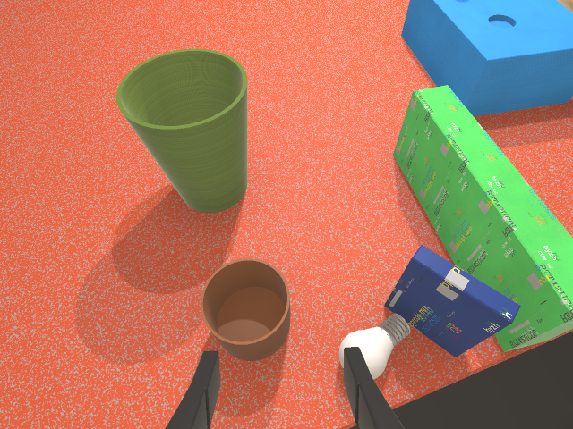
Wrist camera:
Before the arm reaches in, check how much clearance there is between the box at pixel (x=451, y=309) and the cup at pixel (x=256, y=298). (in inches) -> about 2.8 inches
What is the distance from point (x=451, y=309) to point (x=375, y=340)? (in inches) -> about 2.0 inches
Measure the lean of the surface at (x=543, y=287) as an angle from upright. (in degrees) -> about 0 deg
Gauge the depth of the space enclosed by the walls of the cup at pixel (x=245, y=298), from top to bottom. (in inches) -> about 1.7 inches
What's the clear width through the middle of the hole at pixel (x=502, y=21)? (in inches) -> about 1.1 inches
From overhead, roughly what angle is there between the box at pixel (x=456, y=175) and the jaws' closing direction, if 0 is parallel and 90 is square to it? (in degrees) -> about 79 deg
